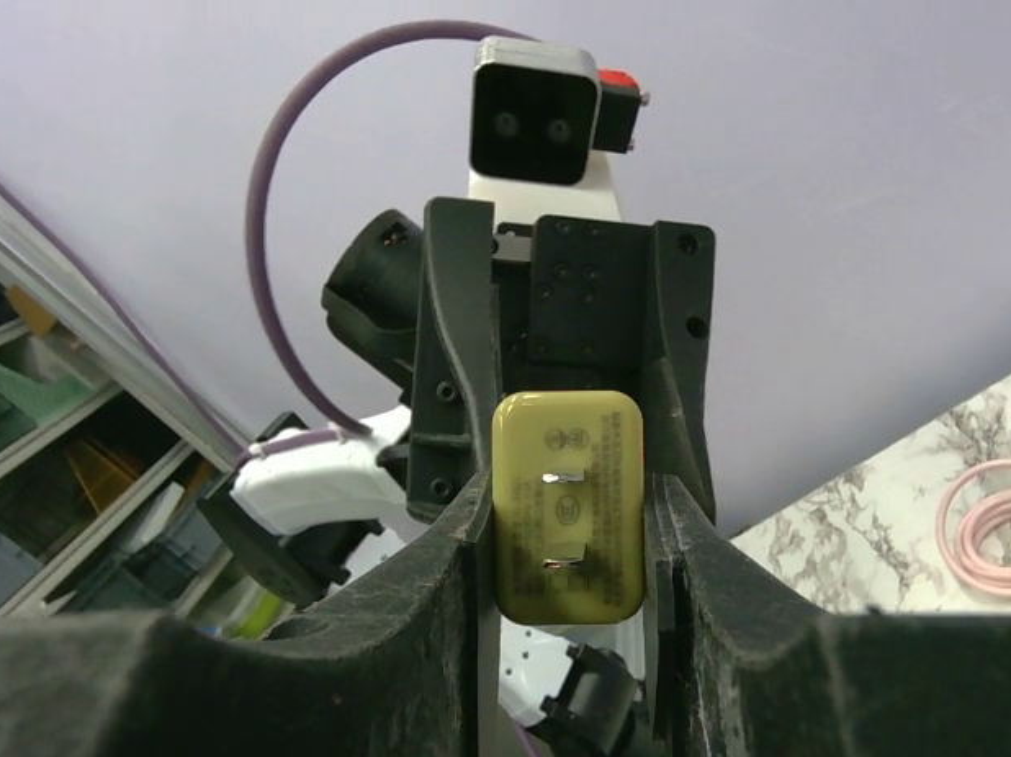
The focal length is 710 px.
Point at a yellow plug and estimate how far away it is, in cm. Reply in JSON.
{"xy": [565, 434], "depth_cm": 12.1}
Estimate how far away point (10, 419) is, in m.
2.091
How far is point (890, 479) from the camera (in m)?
0.716
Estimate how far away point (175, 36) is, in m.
0.619
